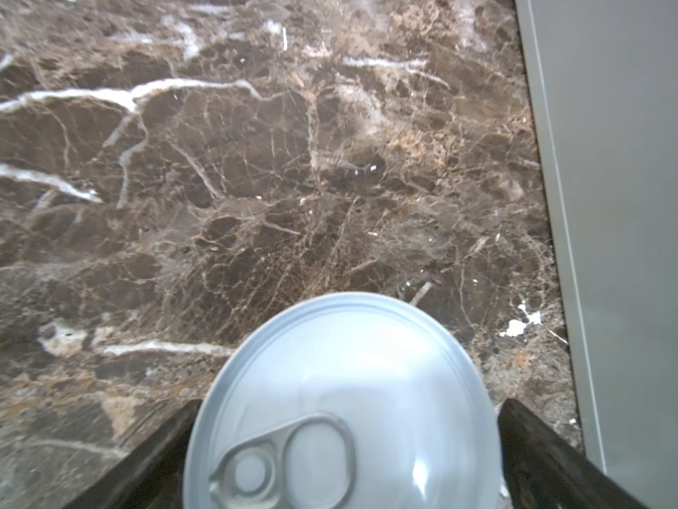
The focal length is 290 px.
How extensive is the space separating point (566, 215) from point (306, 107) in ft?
0.484

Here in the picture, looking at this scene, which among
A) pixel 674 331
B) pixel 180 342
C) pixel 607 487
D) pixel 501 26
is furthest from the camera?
pixel 501 26

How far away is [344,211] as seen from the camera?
143 mm

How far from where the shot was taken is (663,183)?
0.160 metres

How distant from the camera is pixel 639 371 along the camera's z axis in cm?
14.2

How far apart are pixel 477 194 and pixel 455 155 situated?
0.077 ft

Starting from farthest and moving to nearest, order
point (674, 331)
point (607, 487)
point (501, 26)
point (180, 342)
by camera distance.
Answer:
point (501, 26)
point (674, 331)
point (180, 342)
point (607, 487)

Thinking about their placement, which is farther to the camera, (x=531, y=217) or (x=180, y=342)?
(x=531, y=217)

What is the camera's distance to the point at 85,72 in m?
0.141

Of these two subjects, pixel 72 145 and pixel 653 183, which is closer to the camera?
pixel 72 145

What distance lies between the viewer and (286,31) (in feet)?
0.510

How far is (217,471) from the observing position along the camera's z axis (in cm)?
6.9

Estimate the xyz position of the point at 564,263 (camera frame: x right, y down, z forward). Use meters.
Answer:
(0.120, 0.004, 0.147)

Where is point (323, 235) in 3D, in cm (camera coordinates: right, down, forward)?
(-0.7, -0.9, 14.0)

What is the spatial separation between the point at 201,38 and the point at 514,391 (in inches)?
8.93

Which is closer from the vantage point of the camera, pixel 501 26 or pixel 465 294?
pixel 465 294

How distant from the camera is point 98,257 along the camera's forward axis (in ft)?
0.422

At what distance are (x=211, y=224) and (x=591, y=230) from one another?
0.196 meters

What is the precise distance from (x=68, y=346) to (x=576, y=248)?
0.240 meters

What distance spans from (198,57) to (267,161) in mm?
61

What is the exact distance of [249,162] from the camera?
0.142 m

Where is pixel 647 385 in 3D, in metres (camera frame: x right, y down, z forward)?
(0.159, 0.063, 0.141)

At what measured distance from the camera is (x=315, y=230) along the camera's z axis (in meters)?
0.140
